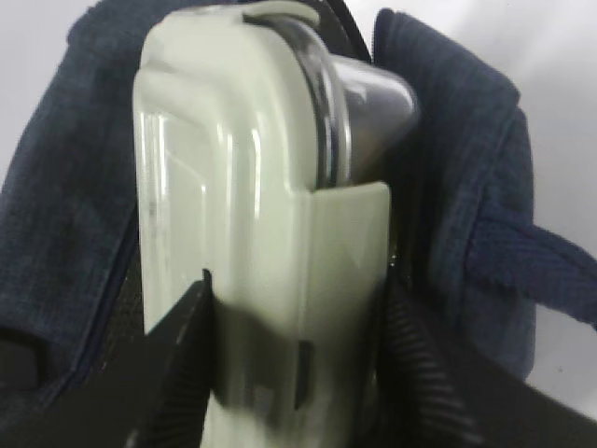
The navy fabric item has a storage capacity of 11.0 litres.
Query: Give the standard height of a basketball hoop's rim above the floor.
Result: A standard basketball rim is 10 feet, or about 3.05 metres, above the floor.
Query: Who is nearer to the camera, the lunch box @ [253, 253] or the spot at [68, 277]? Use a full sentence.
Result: In this photo, of the lunch box @ [253, 253] and the spot at [68, 277], the one closer to the camera is the lunch box @ [253, 253].
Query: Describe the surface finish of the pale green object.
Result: Smooth and glossy
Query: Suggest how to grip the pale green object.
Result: Firmly by its sides, without letting it slip
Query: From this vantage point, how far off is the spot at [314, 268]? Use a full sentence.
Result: Seen from the camera, the spot at [314, 268] lies at a depth of 9.0 centimeters.
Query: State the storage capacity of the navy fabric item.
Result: The navy fabric item has a storage capacity of 11.0 litres.
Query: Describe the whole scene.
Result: A glossy pale green object with rounded edges sits among dark navy fabric, with a shiny silver-coloured piece beside it. Dark, blurry gripper fingers reach in from the bottom of the view, and a pale surface shows around the fabric.
